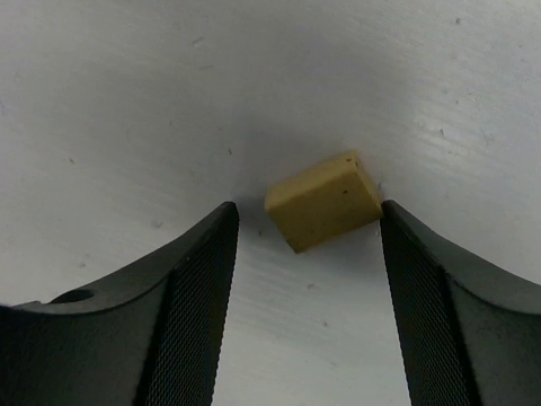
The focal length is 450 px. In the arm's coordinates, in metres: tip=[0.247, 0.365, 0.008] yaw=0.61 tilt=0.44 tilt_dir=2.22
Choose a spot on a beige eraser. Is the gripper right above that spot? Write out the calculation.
Beige eraser: pixel (325, 202)
Where the gripper would land: (309, 200)
Gap right in the image ≈ 0.005 m
Gap up in the image ≈ 0.007 m
Image right, in the arm's axes = (cos(yaw), sin(yaw)) = (cos(0.61), sin(0.61)) = (0.820, 0.573)
Image up, in the arm's axes = (-sin(yaw), cos(yaw)) = (-0.573, 0.820)
Move = gap right × image right + gap up × image up = 0.005 × (0.820, 0.573) + 0.007 × (-0.573, 0.820) = (0.000, 0.009) m
Goal = tip + move = (0.247, 0.365) + (0.000, 0.009) = (0.247, 0.374) m
Length of the move = √(0.000² + 0.009²) = 0.009 m
Lined up (within 0.02 m)? 0.009 < 0.02, so yes
